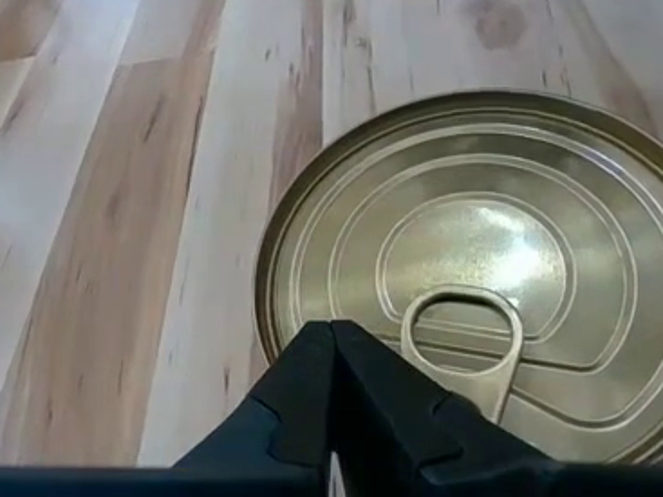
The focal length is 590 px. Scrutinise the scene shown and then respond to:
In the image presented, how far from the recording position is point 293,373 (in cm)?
8.1

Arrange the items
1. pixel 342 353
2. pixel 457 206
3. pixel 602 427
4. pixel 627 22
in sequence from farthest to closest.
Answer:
pixel 627 22
pixel 457 206
pixel 602 427
pixel 342 353

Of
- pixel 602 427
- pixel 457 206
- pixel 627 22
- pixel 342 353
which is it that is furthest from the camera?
pixel 627 22

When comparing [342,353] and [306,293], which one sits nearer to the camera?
[342,353]

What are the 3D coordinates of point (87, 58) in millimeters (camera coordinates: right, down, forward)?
(-83, -65, 193)

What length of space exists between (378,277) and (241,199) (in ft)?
0.133

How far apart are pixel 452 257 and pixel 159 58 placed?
118 millimetres

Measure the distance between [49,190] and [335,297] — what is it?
9.1 centimetres

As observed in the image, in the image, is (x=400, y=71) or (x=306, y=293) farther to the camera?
(x=400, y=71)

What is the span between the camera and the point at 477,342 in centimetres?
12.2

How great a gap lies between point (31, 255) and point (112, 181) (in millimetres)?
29

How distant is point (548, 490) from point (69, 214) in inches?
5.70

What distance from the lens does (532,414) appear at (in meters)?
0.115

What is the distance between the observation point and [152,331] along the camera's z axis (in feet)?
0.426

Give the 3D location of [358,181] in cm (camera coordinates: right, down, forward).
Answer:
(0.6, -1.6, 14.0)

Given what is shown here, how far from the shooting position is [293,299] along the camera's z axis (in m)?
0.126

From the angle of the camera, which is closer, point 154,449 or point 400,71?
point 154,449

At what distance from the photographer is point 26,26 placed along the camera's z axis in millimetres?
215

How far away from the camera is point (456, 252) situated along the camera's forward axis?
132 millimetres

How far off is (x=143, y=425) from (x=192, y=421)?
0.011 metres

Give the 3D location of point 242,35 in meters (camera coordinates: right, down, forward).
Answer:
(-0.029, -0.070, 0.190)

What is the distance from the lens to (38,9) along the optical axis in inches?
8.68

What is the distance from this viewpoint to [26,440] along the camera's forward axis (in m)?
0.124
